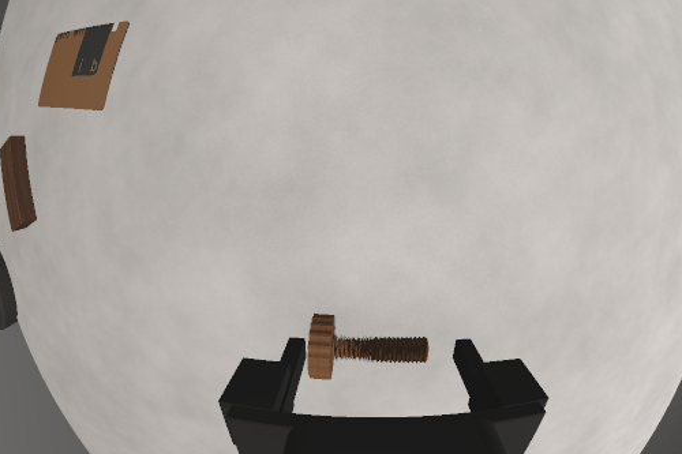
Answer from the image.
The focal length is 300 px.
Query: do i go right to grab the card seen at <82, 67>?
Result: No.
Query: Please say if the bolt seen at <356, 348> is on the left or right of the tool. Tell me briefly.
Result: Confirmed: left.
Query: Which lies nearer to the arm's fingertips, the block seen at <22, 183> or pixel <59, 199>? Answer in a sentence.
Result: Closer one's pixel <59, 199>.
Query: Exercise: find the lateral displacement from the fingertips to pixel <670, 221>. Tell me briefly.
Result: Looks like 199 mm right.
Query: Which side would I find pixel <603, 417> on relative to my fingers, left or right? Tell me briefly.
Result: Right!
